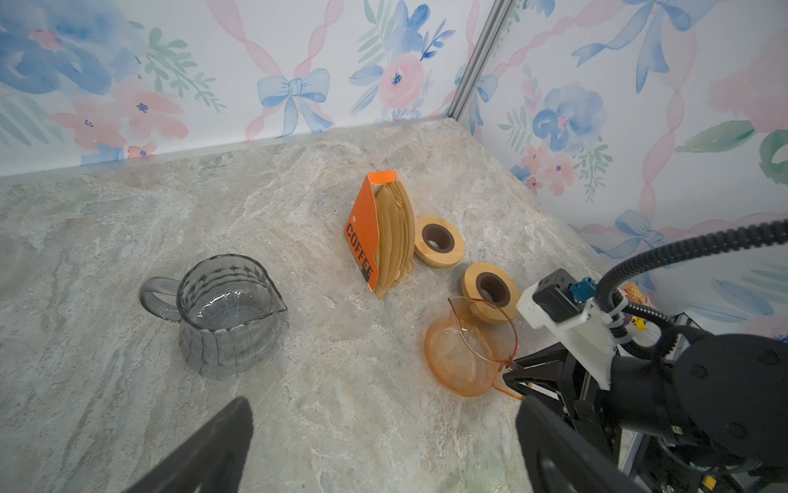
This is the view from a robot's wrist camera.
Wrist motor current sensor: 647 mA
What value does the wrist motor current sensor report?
The wrist motor current sensor reports 647 mA.
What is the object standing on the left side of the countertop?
It is a transparent grey pitcher with a handle and a spout.
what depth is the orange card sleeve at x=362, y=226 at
401mm.
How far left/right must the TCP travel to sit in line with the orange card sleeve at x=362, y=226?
32mm left.
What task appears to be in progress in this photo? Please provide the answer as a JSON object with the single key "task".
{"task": "handling items for making filter coffee"}
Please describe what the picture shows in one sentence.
The picture shows a stone-patterned countertop against floral wallpaper, holding a clear pitcher, a pack of coffee filters in an orange sleeve, two tan rolls and a translucent orange vessel, with a black and white robotic arm reaching in from the right.
